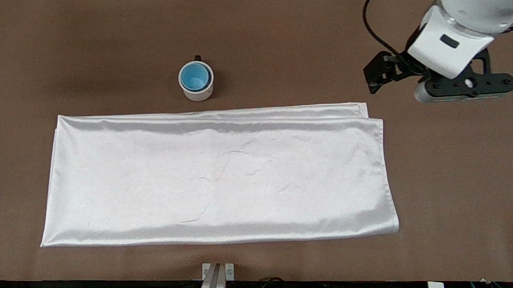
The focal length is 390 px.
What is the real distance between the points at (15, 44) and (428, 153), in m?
1.246
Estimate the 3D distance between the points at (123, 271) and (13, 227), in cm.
31.7
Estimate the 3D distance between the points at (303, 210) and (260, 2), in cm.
63.6
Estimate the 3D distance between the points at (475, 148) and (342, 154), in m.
0.367
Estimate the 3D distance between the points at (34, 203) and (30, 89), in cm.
33.1
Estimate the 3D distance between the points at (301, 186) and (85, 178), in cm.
58.0
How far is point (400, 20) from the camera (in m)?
1.189
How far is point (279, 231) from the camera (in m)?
0.978
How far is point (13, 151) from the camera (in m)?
1.080
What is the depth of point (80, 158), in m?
1.062
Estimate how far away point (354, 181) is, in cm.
102.1
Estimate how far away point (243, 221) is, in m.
0.995
